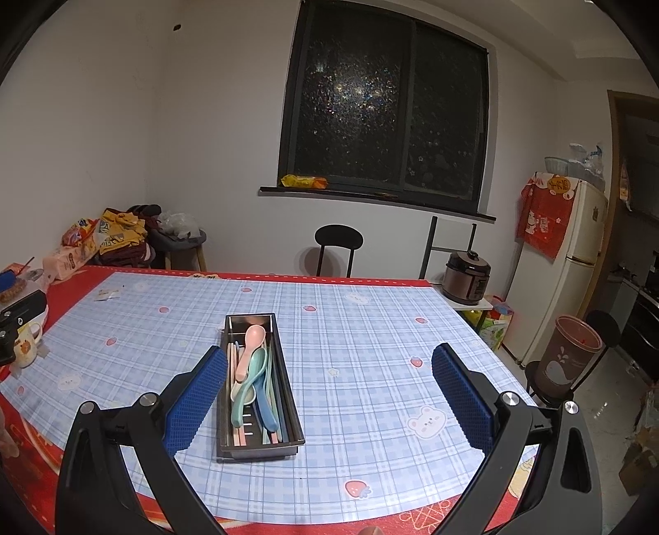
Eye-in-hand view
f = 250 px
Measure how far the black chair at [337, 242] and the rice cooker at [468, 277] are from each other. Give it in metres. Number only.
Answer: 0.75
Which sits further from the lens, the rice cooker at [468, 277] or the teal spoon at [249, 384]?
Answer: rice cooker
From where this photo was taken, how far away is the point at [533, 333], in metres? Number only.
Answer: 1.32
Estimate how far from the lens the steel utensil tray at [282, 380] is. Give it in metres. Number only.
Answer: 0.33
